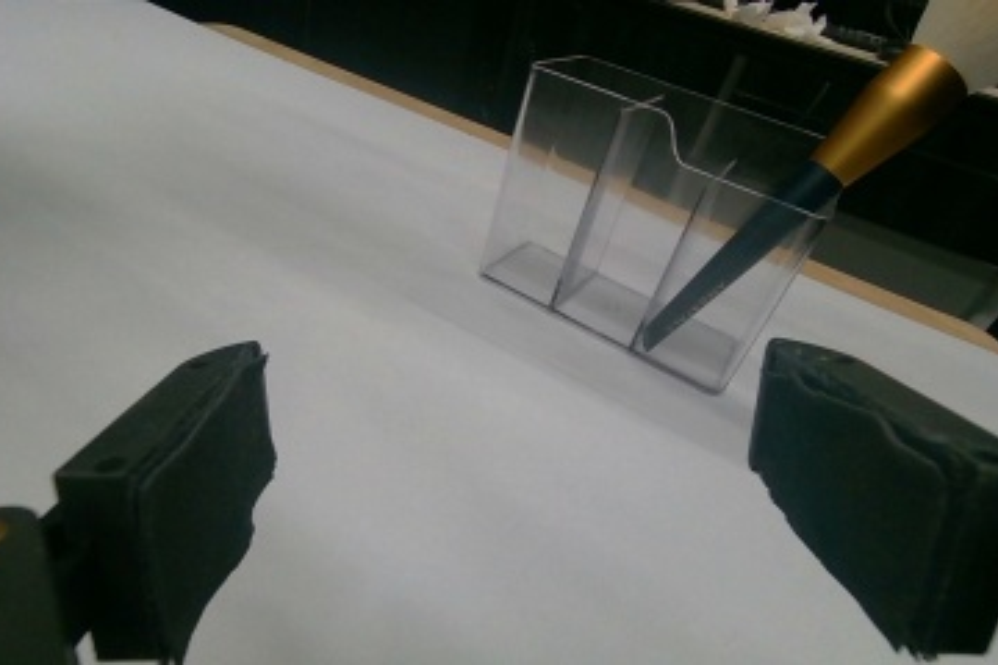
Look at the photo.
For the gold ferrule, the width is 1.0 inches.
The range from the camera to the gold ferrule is 8.1 inches.
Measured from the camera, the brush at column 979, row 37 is 7.6 inches away.
